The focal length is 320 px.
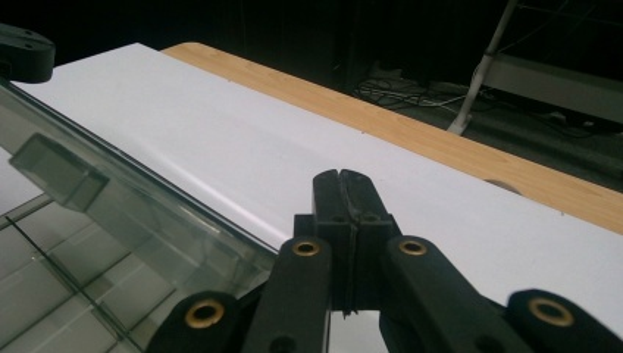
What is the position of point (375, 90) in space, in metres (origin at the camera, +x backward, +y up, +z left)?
(-1.860, 0.500, -0.376)

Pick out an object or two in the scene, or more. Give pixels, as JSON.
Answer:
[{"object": "lid", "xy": [110, 214]}]

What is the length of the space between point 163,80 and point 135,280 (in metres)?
0.323

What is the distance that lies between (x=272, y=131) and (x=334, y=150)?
7.2 centimetres

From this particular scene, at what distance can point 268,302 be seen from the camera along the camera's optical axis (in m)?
0.056

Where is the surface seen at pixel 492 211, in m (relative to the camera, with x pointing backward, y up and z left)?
(-0.281, -0.031, -0.161)

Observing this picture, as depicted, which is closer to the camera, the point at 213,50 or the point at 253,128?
the point at 253,128

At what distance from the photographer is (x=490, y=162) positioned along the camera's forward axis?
1.197 ft

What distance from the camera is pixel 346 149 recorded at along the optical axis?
33.4cm

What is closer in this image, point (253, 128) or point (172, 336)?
point (172, 336)

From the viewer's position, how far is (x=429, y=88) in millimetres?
1925

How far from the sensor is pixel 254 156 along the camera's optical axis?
316 millimetres

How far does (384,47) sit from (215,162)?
1.906 metres

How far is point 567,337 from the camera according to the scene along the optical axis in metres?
0.049

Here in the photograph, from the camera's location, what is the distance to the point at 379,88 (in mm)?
1885

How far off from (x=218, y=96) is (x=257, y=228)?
0.217 m

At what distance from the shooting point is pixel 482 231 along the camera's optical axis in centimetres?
26.3

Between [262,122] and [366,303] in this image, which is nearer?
[366,303]
